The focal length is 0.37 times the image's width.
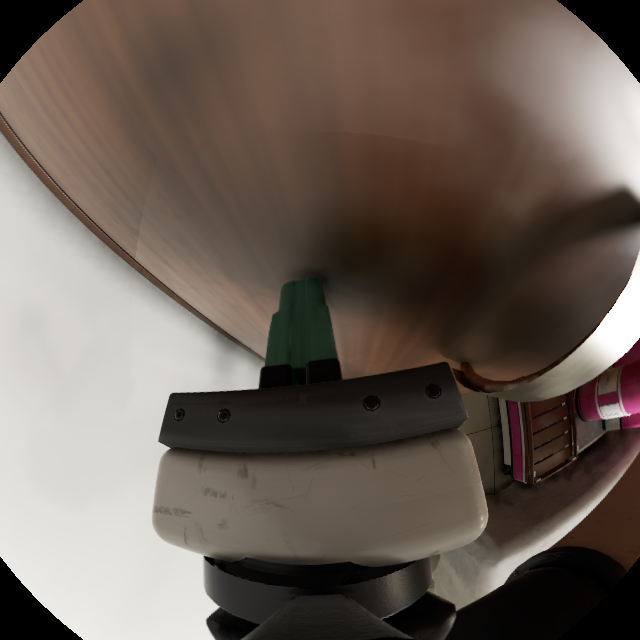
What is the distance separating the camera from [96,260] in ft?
0.601

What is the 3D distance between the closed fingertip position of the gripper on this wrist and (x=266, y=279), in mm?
36

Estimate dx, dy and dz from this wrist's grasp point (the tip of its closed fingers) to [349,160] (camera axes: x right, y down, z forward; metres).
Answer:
(0.014, -0.034, -0.078)

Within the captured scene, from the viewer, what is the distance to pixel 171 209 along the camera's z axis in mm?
103

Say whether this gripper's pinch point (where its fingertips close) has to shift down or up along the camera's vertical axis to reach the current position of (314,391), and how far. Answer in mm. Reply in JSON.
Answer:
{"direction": "down", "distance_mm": 28}

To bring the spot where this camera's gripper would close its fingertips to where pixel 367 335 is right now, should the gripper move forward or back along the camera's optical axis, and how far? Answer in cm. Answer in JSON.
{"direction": "forward", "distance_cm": 4.1}

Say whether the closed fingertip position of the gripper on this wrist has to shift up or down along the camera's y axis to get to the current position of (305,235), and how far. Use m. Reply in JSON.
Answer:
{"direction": "up", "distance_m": 0.026}

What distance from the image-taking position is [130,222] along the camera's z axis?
13.4 cm

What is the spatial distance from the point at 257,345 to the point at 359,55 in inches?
18.70

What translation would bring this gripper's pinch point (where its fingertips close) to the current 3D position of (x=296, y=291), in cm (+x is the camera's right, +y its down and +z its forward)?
(-0.4, -0.6, -2.0)

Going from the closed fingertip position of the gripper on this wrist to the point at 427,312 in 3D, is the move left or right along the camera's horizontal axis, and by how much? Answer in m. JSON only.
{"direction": "right", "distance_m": 0.059}

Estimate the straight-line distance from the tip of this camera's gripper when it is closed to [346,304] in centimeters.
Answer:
2.3

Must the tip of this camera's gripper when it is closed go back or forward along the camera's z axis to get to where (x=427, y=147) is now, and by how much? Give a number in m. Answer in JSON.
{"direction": "back", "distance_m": 0.090}

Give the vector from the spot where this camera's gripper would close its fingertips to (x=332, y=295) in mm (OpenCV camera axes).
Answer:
(14, -6, 2)

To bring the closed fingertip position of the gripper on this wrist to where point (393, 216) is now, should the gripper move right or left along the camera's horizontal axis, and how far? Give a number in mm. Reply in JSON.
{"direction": "right", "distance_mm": 29}

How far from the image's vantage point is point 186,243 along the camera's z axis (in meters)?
0.137

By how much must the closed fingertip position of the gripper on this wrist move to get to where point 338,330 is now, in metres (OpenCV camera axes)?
(0.021, 0.015, 0.055)

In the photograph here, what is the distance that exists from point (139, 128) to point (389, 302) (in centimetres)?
13.8

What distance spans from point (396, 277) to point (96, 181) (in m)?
0.194

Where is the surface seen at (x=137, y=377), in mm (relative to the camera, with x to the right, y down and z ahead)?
(-233, 74, 239)
